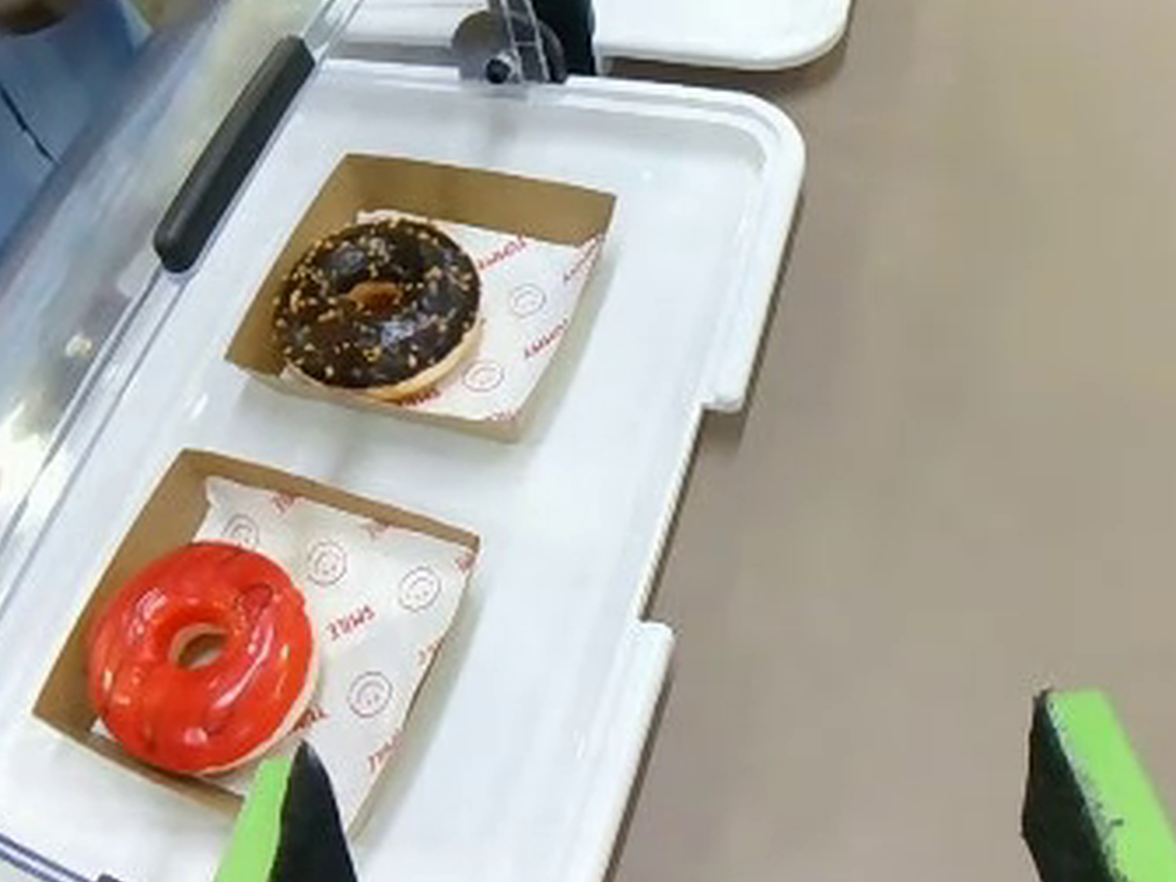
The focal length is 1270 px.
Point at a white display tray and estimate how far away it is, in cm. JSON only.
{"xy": [488, 834], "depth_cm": 43.2}
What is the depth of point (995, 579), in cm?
47.0
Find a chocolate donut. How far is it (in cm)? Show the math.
Position in the image: (379, 302)
Endpoints: (274, 308), (477, 308)
Apparent size = 477 − 274 = 203 px
True size ≈ 9.1 cm
Depth = focal length × true size / apparent size = 1270 × 9.1 / 203 = 56.9 cm
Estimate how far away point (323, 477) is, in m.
0.532
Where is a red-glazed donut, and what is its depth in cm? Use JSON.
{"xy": [208, 715], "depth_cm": 44.0}
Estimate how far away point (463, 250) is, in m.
0.567
